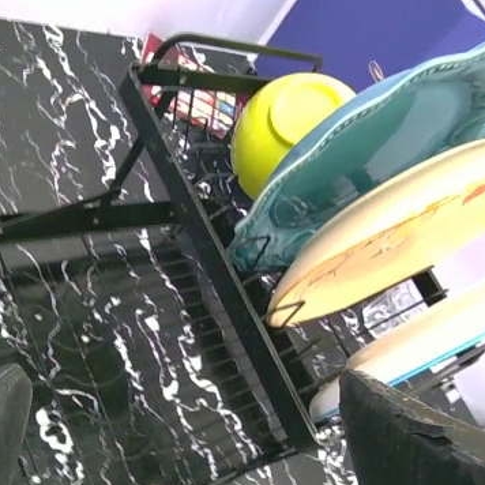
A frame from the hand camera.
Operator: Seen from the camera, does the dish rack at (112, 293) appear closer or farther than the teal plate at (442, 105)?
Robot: farther
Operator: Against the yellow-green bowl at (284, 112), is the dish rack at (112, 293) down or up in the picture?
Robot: down
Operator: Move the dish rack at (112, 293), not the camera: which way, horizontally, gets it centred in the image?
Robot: right
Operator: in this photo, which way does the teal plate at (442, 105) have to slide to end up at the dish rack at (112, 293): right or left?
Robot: left
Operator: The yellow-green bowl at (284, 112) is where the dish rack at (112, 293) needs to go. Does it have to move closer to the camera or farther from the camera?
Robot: closer
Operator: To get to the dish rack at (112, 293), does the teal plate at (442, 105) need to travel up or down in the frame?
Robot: down
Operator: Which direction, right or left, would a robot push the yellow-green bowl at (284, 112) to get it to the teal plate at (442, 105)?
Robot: right
